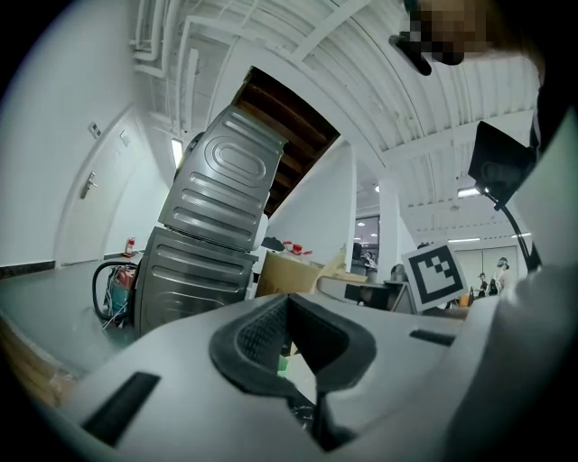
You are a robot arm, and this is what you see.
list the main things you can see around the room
stacked grey metal appliances, door, cardboard box, black-and-white marker, fire extinguisher
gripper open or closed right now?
open
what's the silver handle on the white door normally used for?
opening and closing the door
If you measured from the camera, how much farther would point (277, 172) be than point (354, 251)? Tell me briefly.
Roughly 14.0in farther from the camera.
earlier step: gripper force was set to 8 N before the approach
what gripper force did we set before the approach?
8 N
Please verify whether the lens is less than 10in from the metal appliance near (216, 235). Return a boolean.
false
